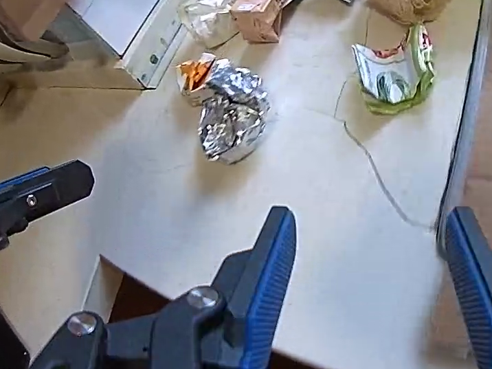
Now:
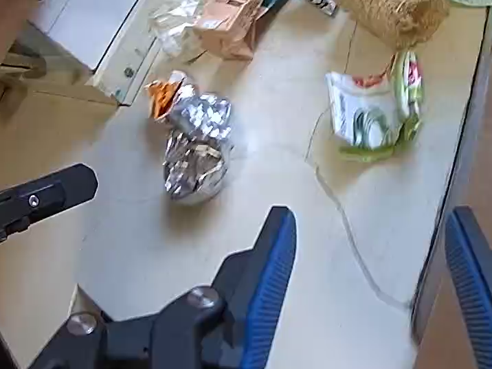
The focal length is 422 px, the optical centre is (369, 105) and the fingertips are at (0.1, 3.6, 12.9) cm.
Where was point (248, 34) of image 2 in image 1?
[276, 19]
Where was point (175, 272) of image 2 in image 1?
[209, 227]
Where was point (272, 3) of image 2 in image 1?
out of view
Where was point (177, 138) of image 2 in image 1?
[213, 105]
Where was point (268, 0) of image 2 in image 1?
out of view
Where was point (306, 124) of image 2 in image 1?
[333, 89]
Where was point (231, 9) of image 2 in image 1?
out of view
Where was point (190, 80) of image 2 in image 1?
[222, 58]
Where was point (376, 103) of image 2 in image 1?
[394, 69]
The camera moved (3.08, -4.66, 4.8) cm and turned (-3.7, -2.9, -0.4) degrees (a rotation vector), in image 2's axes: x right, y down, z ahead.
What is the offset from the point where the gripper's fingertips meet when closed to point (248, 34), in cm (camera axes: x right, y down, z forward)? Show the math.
Same point in image 1: (276, 19)
Lens distortion: small
Corrected for the turn = (276, 19) rotated by (3.7, 2.9, 0.4) degrees = (298, -9)
Disparity in x = 298 − 248 = 50 px
Pixels from centre = 298 − 369 = -71 px
Depth = (focal length × move right − pixels from centre × move ahead) / disparity = (422 × 3.08 − (-71) × 4.8) / 50 = (1299.76 − (-340.8)) / 50 = 1640.56 / 50 = 32.8 cm
Right of the camera ≈ -9.8 cm
Down from the camera ≈ -5.7 cm
From the fingertips = (right, down, depth) − fingertips = (-9.8, -5.7, 32.8) − (0.1, 3.6, 12.9) = (-9.9, -9.3, 19.9) cm
Between the fingers? no
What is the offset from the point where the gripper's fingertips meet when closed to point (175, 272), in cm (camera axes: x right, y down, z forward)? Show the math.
Same point in image 1: (209, 227)
Lens distortion: too large to triangulate
Estimated depth ≈ 26.3 cm
Right of the camera ≈ -14.0 cm
Down from the camera ≈ 12.0 cm
From the fingertips = (right, down, depth) − fingertips = (-14.0, 12.0, 26.3) − (0.1, 3.6, 12.9) = (-14.1, 8.4, 13.4) cm
Between the fingers? no
